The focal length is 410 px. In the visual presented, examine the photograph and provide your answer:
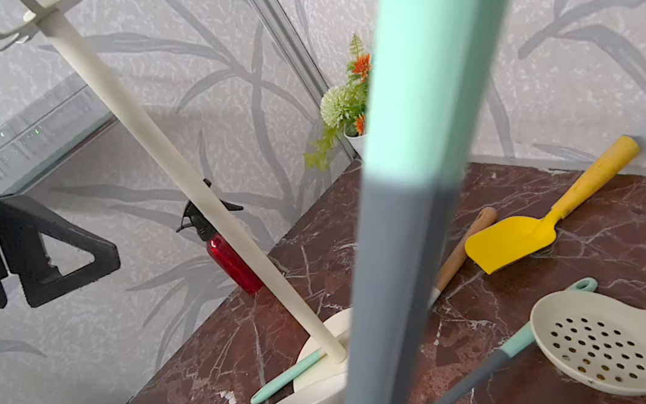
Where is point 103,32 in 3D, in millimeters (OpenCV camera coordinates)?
(-340, -241, 711)

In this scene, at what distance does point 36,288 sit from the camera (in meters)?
0.268

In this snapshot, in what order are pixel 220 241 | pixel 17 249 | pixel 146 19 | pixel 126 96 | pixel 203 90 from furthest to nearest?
pixel 203 90 → pixel 146 19 → pixel 220 241 → pixel 126 96 → pixel 17 249

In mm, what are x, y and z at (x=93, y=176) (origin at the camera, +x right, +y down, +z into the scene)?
(-378, -34, 723)

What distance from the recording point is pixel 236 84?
32.12 inches

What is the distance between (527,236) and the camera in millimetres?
436

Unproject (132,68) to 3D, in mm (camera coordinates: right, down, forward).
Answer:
(-310, -198, 733)

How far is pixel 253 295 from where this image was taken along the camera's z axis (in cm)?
71.4

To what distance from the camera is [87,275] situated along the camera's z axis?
25.7cm

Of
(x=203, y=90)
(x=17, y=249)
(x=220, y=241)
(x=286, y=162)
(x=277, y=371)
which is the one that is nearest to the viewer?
(x=17, y=249)

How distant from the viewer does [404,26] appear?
36 millimetres

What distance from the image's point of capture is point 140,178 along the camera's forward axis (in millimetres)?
757

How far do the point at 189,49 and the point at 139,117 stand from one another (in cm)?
47.0

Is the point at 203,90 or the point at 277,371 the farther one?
the point at 203,90

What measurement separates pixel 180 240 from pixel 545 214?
0.627 meters

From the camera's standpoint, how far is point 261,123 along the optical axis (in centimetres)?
84.6

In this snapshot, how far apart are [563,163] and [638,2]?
7.36 inches

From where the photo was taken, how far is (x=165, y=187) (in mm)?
777

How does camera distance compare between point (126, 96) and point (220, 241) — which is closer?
point (126, 96)

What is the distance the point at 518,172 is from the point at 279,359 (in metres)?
0.400

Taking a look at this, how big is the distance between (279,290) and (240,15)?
1.823 feet

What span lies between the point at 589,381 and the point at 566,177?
284 millimetres

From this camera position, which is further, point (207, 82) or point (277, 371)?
point (207, 82)
